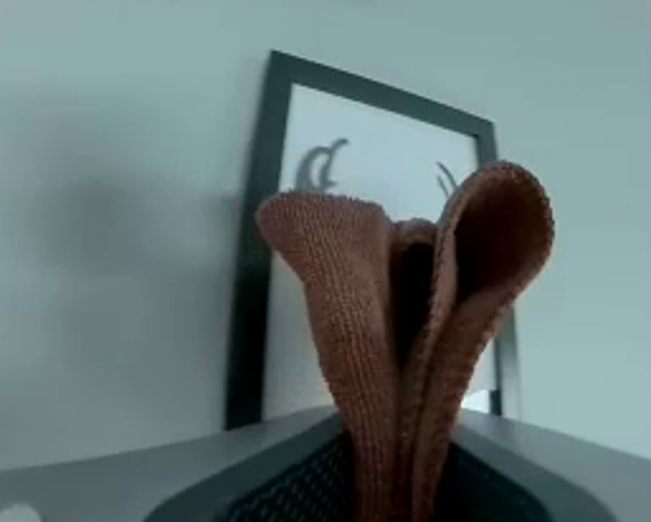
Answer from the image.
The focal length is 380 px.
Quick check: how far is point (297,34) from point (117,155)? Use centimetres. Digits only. 12.1
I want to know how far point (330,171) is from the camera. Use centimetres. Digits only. 18.2
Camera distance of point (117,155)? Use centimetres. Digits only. 15.9
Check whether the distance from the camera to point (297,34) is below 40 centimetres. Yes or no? yes
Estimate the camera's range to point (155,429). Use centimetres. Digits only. 14.2
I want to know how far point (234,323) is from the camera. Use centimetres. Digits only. 15.4
